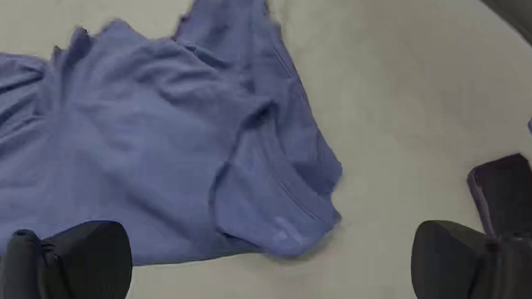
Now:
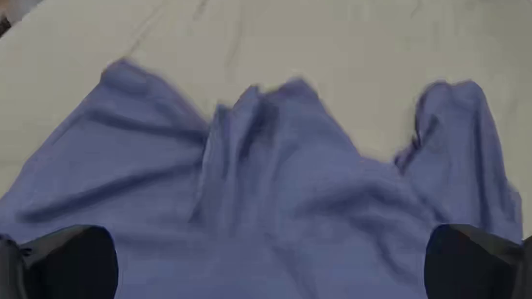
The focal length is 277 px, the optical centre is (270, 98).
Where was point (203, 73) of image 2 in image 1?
[51, 38]
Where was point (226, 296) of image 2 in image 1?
[51, 156]
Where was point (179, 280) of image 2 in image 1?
[24, 160]
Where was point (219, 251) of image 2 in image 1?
[49, 130]
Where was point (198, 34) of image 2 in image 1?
[51, 18]
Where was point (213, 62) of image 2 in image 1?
[58, 29]
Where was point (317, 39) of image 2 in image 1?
out of view
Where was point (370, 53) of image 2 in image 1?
out of view
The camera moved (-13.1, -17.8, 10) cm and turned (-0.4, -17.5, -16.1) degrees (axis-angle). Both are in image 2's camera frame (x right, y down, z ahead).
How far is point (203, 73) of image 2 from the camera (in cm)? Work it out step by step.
Match in image 1: (51, 38)
Lens distortion: too large to triangulate
Estimated depth: about 43.4 cm
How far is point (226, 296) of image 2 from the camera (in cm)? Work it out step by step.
Match in image 1: (51, 156)
Lens distortion: too large to triangulate
Estimated depth: about 21.1 cm
